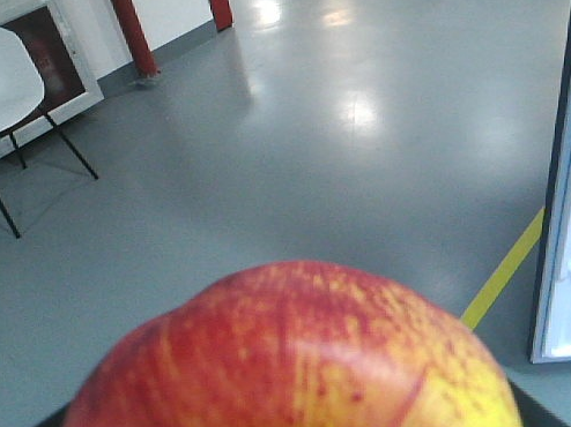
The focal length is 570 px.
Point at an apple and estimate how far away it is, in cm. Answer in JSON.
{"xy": [306, 406], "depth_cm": 7.2}
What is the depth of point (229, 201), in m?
2.48
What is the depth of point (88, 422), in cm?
7.8
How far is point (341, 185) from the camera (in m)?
2.42
